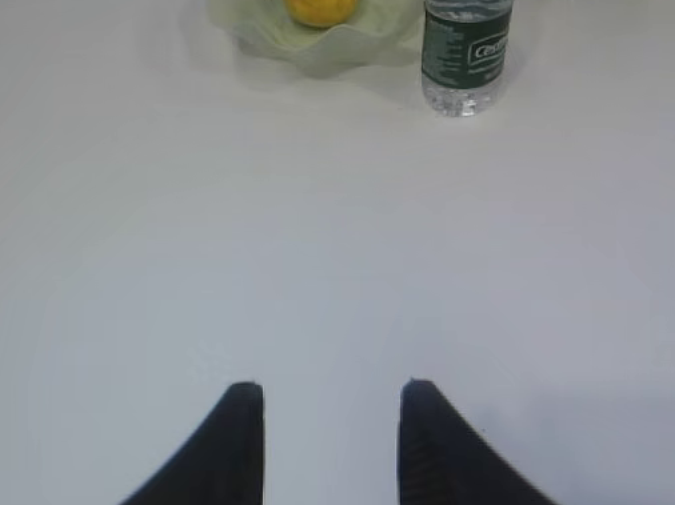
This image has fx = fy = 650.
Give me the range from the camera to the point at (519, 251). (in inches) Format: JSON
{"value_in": 16.3}
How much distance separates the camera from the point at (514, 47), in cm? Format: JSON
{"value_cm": 55.0}
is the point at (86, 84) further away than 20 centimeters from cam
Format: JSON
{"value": true}
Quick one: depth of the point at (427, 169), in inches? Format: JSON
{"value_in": 18.3}
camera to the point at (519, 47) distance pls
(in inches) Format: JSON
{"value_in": 21.6}
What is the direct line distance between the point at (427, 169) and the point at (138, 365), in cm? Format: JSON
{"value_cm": 23.5}
